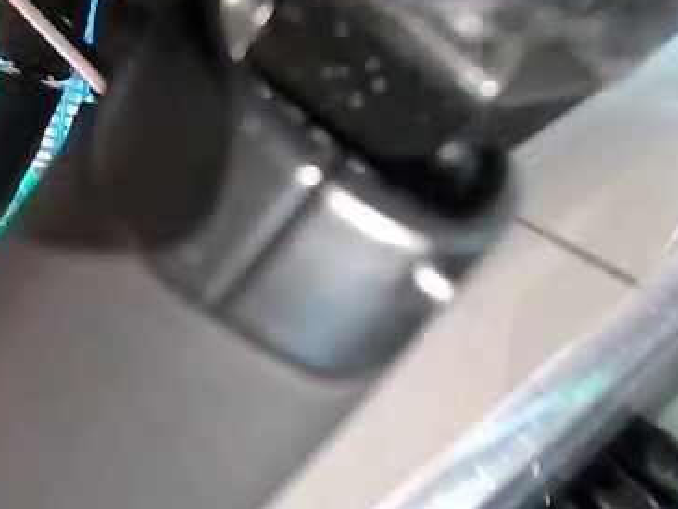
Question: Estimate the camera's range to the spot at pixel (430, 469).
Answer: 41.3 centimeters

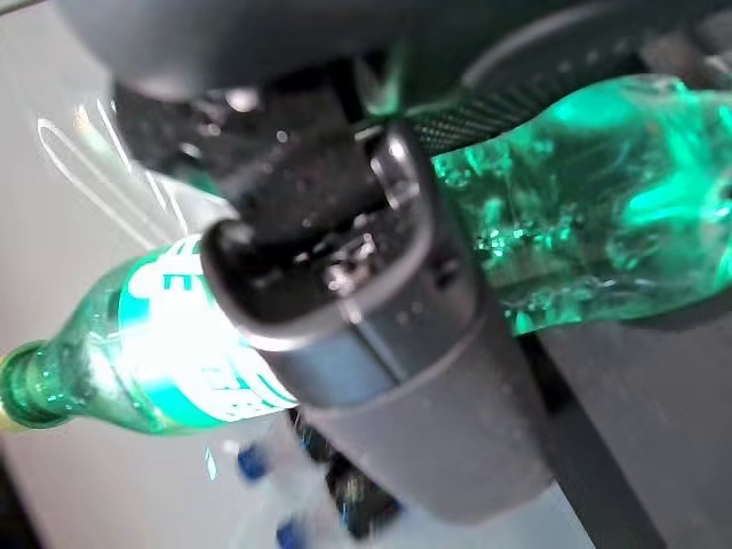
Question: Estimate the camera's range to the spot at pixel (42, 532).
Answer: 49.1 centimeters

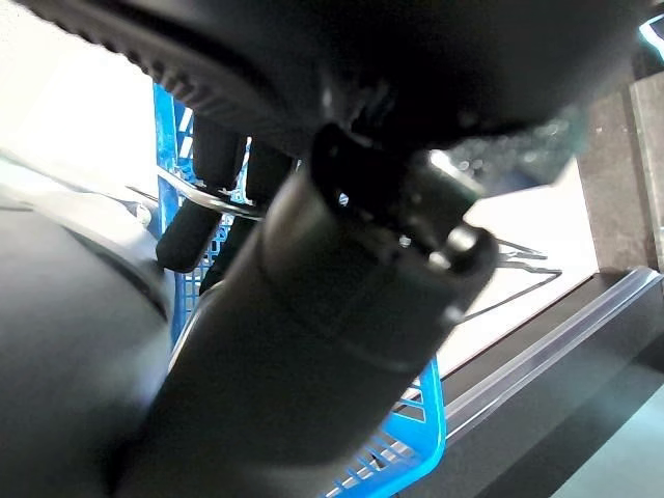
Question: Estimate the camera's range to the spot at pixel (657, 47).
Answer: 67.3 centimeters

